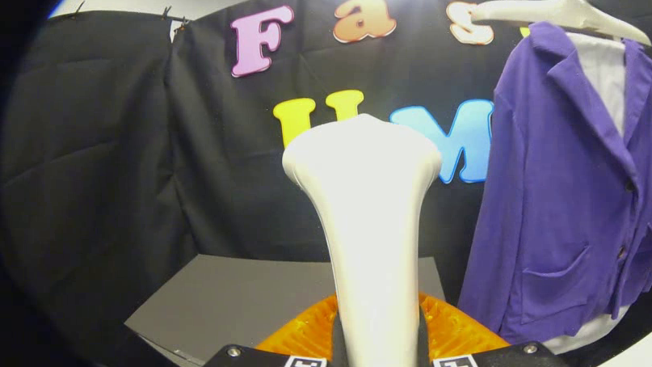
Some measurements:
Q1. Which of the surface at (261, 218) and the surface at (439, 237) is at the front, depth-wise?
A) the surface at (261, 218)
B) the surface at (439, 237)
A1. B

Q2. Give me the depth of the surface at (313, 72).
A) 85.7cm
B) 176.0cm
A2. A

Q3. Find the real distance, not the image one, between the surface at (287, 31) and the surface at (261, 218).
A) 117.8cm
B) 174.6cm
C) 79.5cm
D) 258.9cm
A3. C

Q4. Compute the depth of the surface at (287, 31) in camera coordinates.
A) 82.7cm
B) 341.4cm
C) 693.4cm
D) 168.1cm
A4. A

